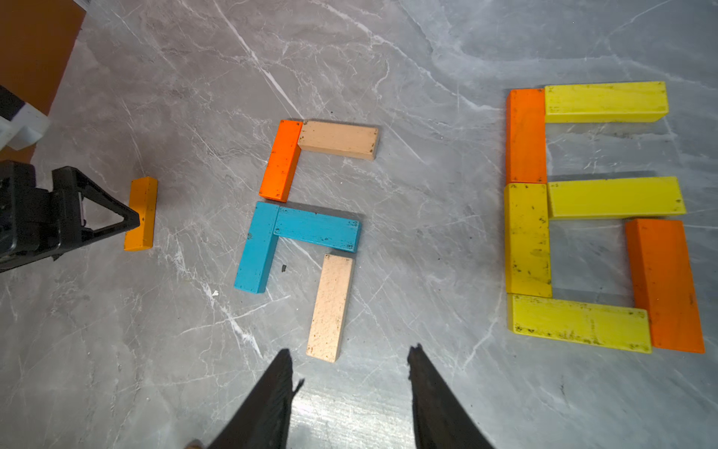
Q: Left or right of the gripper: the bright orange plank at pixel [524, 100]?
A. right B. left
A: A
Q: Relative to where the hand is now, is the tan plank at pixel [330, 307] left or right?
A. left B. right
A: A
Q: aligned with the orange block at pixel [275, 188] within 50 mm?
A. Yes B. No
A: B
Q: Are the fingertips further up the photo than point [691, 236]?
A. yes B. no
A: B
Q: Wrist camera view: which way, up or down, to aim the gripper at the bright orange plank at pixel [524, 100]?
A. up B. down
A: A
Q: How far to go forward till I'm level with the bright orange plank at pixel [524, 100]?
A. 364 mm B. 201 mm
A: B
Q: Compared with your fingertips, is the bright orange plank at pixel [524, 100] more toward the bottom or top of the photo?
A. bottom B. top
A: B
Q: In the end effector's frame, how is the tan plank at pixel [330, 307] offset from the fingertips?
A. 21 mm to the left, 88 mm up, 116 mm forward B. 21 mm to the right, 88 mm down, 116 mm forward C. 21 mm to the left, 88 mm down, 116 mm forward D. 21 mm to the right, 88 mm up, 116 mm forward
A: C
